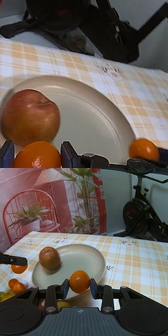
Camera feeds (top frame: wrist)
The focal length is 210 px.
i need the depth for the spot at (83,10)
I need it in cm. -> It's roughly 123.7cm from the lens.
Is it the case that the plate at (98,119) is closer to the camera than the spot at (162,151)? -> nope
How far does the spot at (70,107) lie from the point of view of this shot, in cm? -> 31.9cm or so.
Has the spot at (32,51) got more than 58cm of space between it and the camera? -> nope
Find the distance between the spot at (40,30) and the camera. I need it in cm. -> It's about 145.6cm away.
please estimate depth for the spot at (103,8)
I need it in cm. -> Roughly 118.5cm from the viewpoint.
